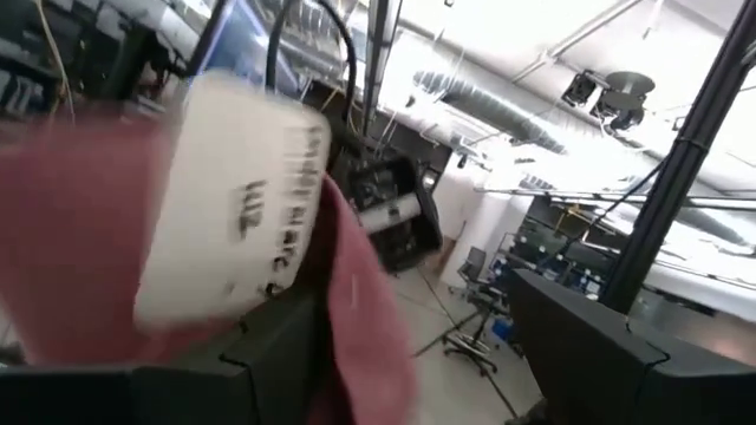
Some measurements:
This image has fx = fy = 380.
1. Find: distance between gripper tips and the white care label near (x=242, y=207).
Something like 0.053m.
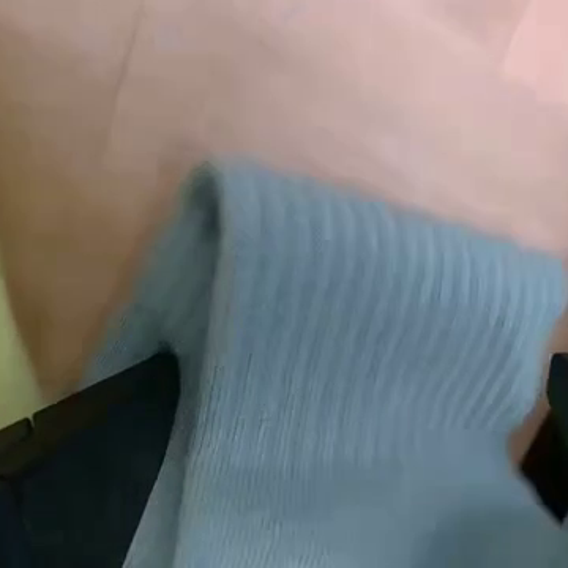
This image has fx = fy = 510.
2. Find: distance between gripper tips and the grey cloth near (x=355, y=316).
Something like 0.014m.
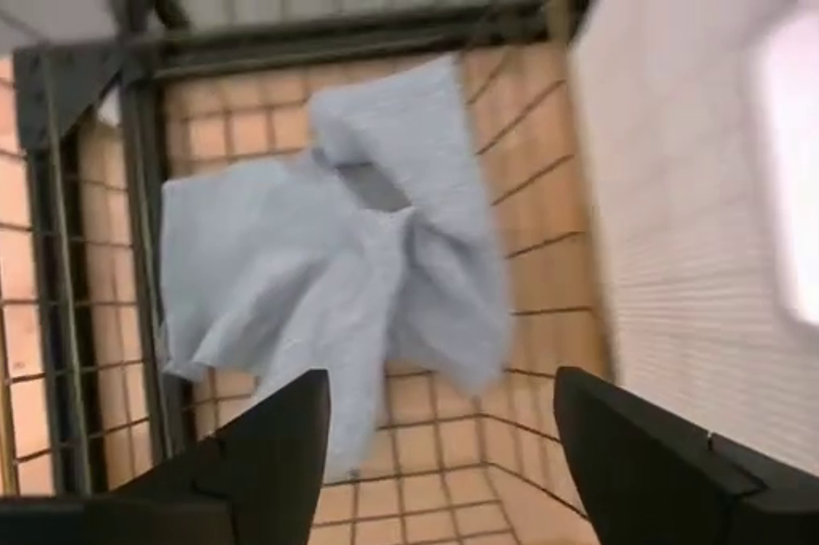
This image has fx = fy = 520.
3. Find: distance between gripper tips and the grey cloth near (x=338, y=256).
Something like 0.186m.
